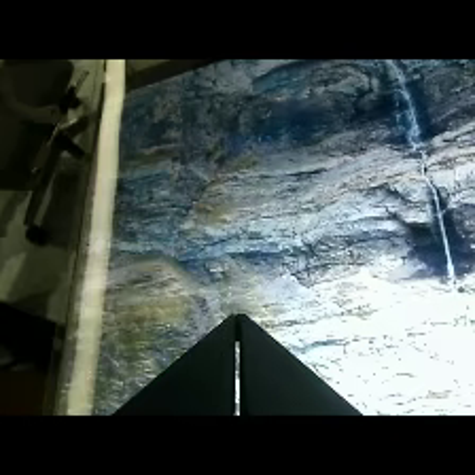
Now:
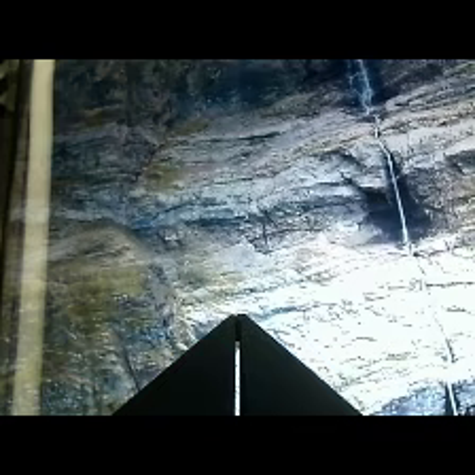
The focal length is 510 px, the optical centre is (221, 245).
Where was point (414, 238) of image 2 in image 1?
[459, 274]
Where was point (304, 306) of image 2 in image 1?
[344, 340]
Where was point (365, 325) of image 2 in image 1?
[406, 361]
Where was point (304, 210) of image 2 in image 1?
[347, 244]
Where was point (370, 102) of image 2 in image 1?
[416, 139]
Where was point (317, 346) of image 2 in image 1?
[355, 381]
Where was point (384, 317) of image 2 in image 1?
[426, 353]
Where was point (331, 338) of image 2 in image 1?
[370, 373]
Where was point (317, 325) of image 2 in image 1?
[356, 359]
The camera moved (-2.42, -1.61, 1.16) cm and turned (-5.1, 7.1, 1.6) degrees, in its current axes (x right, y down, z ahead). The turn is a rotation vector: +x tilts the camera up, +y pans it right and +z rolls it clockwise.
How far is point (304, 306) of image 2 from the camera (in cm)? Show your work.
Same point in image 1: (344, 340)
Lens distortion: small
With the camera's turn undone = (344, 340) rotated by (5.1, -7.1, -1.6) degrees = (280, 290)
Parallax in x = 280 − 304 = -24 px
Pixels from centre = 280 − 221 = 59 px
Depth = (focal length × move right − pixels from centre × move ahead) / parallax = (510 × (-2.42) − 59 × 1.16) / (-24) = (-1234.2 − 68.44) / (-24) = -1302.64 / (-24) = 54.3 cm
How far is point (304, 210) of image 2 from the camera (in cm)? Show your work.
Same point in image 1: (347, 244)
Lens distortion: small
With the camera's turn undone = (347, 244) rotated by (5.1, -7.1, -1.6) degrees = (281, 196)
Parallax in x = 281 − 304 = -23 px
Pixels from centre = 281 − 221 = 60 px
Depth = (focal length × move right − pixels from centre × move ahead) / parallax = (510 × (-2.42) − 60 × 1.16) / (-23) = (-1234.2 − 69.6) / (-23) = -1303.8 / (-23) = 56.7 cm
